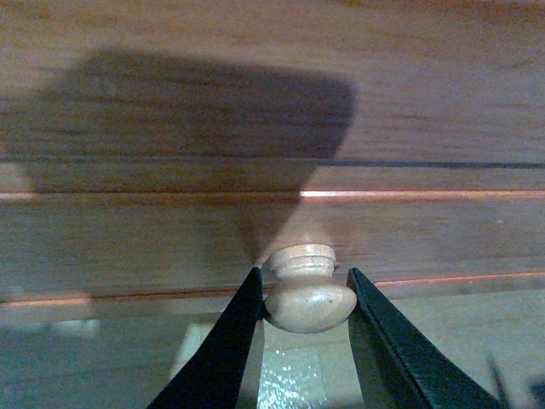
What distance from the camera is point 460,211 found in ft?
0.263

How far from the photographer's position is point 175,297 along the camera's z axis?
131 millimetres

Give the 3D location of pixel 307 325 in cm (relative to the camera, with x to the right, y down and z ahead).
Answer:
(0.9, 2.9, 8.3)

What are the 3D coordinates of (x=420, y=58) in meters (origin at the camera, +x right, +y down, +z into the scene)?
(0.021, -0.022, 0.049)

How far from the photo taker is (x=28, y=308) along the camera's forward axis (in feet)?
0.423

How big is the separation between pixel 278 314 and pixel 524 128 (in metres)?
0.062

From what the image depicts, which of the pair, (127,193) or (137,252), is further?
(137,252)

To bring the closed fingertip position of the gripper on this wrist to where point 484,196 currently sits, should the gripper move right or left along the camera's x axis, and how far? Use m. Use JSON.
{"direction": "right", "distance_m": 0.039}

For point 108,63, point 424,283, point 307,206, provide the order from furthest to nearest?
1. point 424,283
2. point 307,206
3. point 108,63

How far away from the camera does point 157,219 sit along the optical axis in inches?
2.76

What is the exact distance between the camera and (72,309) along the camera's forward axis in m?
0.133

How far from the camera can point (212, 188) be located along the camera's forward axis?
6.5cm

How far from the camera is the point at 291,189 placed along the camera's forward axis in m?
0.068

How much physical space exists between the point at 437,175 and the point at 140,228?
0.206 ft

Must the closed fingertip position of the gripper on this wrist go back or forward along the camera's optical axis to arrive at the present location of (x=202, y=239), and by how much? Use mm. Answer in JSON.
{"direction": "back", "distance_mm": 20}

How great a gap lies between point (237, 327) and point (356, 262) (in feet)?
0.156

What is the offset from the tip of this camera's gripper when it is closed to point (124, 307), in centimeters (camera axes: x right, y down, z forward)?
(-6.7, 1.7, 3.3)

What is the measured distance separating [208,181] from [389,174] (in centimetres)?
3.5

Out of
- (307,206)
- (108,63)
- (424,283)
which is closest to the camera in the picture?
(108,63)

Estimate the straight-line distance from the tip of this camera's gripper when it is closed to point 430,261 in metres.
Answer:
0.045

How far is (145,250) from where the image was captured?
8.4 centimetres

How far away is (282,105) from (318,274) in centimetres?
4.7

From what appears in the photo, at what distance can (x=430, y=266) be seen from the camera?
120 mm

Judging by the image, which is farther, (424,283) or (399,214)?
(424,283)

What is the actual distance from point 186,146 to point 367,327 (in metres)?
0.056

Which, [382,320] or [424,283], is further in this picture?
[424,283]

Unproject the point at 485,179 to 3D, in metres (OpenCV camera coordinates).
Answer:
(0.046, -0.006, 0.072)
